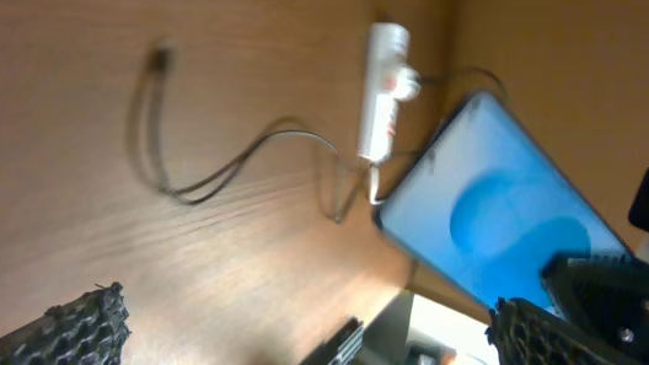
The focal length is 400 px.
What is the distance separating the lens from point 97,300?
0.085m

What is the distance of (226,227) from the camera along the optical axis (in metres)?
0.423

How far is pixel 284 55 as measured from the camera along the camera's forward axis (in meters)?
0.435

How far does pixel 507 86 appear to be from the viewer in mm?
850

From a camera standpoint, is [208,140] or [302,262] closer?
[208,140]

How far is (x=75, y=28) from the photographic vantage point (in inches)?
10.07

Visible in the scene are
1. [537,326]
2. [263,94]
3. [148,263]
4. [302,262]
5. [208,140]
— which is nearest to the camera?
[537,326]

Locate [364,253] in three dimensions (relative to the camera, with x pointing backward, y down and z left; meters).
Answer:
(-0.757, 0.134, -0.075)

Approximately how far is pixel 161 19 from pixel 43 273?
206 mm

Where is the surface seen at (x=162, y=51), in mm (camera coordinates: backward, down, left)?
(-312, -105, 129)

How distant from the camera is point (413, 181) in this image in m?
0.176

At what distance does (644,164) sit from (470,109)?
2.527 feet

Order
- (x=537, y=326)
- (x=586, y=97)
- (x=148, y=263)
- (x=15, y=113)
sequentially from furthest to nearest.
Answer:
(x=586, y=97) > (x=148, y=263) > (x=15, y=113) > (x=537, y=326)

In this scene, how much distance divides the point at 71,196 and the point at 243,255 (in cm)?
21.1

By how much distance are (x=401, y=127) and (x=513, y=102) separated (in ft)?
0.906

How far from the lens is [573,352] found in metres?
0.072

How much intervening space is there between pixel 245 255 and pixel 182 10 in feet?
0.871

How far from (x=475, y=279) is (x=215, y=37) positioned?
289 mm

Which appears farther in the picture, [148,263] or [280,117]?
[280,117]

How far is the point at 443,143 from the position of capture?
0.565ft

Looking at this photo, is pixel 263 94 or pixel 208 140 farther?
pixel 263 94

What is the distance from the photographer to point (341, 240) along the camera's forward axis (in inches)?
25.90

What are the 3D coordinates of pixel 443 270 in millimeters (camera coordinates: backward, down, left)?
(-196, 43, -58)
